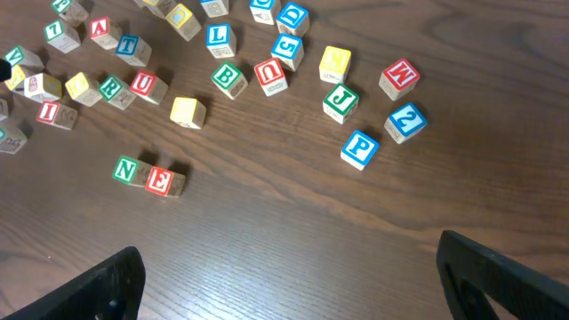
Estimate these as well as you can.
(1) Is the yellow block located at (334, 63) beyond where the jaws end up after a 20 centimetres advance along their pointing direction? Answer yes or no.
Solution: Yes
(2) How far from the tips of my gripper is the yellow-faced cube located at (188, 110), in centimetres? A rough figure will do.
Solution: About 30 centimetres
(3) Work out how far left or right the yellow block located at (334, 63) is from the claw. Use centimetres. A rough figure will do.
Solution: Right: 6 centimetres
